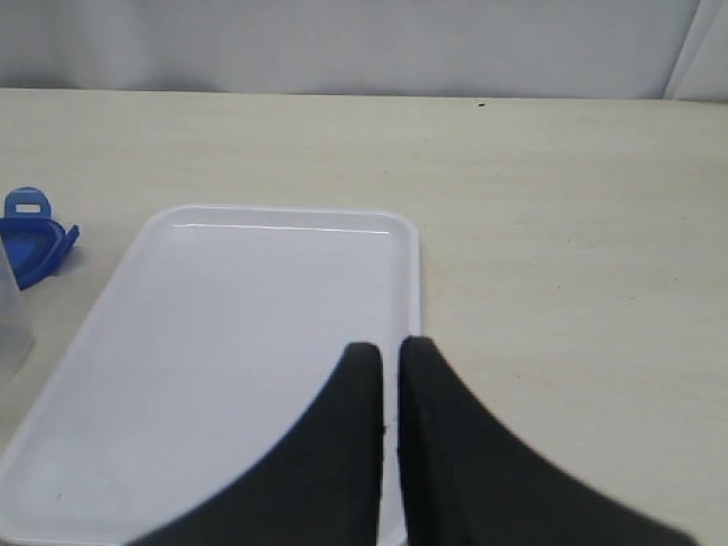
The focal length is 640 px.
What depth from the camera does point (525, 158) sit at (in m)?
0.571

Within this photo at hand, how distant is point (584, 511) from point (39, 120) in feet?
2.165

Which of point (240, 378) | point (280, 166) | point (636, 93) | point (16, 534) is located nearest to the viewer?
point (16, 534)

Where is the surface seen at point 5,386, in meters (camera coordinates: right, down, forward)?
(-0.197, 0.062, 0.360)

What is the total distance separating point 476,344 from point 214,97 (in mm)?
417

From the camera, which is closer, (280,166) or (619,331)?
(619,331)

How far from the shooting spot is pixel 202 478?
12.50 inches

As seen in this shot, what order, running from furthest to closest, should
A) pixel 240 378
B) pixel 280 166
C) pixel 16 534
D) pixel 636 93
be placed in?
pixel 636 93, pixel 280 166, pixel 240 378, pixel 16 534

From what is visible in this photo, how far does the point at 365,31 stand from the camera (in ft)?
2.052

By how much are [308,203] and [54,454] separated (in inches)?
10.06

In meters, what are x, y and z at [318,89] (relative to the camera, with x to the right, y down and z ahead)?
(-0.048, -0.193, 0.667)

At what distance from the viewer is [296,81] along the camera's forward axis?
0.662 meters

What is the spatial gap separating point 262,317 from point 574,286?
0.684 ft

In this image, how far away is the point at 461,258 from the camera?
1.495ft

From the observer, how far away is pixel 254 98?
66.0 centimetres

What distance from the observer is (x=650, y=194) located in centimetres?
52.6

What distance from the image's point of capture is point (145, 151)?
1.863 feet

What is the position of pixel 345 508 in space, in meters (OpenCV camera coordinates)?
(-0.002, 0.023, 0.063)

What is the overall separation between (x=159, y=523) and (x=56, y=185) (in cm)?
32.8

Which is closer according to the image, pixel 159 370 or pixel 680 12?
pixel 159 370

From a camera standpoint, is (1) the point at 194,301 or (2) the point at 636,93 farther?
(2) the point at 636,93

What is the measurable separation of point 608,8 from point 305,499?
64.5 cm

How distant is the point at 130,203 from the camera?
50.3 centimetres
